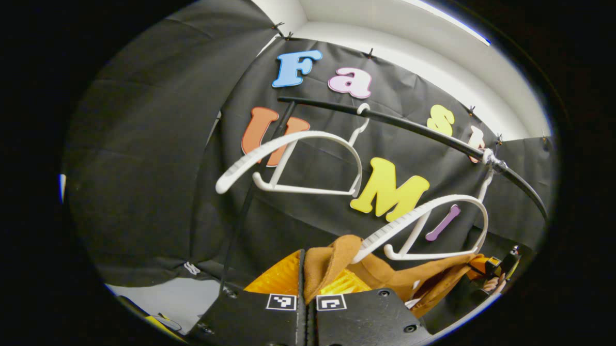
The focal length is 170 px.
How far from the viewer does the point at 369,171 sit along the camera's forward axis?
708mm

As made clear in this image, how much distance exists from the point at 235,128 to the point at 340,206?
0.637 meters

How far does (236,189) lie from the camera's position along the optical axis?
75.5cm

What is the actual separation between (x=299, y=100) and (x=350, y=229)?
626 millimetres

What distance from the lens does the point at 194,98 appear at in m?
0.512

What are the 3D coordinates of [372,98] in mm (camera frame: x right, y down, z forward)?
(317, -419, 697)

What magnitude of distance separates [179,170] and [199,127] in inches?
9.33

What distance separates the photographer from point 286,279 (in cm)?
8.4

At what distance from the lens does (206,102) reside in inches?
22.84

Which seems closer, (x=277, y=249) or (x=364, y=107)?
(x=364, y=107)

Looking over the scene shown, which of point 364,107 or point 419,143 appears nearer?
point 364,107

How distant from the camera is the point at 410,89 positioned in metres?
0.671

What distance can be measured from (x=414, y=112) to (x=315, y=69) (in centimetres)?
57.0

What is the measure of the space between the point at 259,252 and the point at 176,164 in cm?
64.3

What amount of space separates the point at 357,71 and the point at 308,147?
1.833 ft

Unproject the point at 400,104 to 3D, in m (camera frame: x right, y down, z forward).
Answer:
(0.473, -0.408, 0.685)

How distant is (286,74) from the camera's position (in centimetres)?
71.6

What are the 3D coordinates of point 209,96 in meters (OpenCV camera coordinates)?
(-0.443, -0.399, 0.575)

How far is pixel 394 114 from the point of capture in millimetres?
687

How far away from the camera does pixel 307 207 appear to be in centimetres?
70.6
